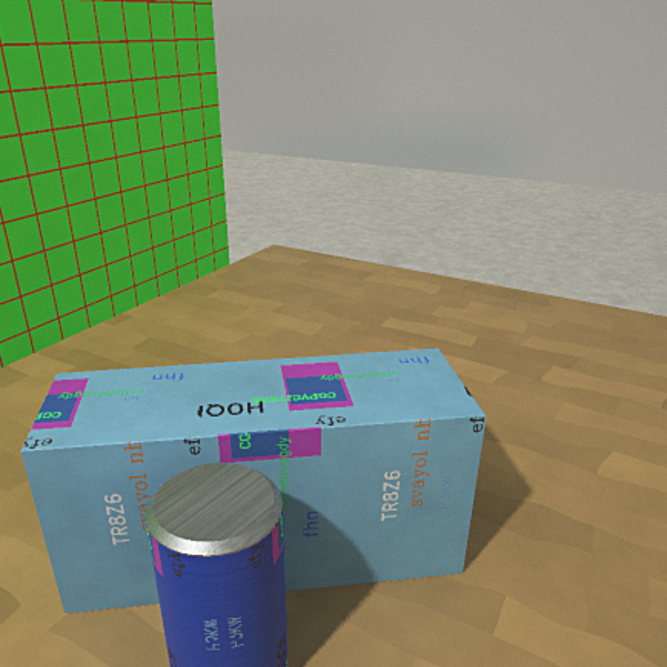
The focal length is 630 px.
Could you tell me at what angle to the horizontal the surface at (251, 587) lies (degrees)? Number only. 90
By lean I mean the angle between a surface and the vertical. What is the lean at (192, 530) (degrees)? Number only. 90
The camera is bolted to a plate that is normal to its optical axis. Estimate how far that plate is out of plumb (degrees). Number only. 25
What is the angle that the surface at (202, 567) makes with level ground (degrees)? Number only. 90
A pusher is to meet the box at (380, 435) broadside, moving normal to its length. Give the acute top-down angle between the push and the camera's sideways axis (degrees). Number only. 80
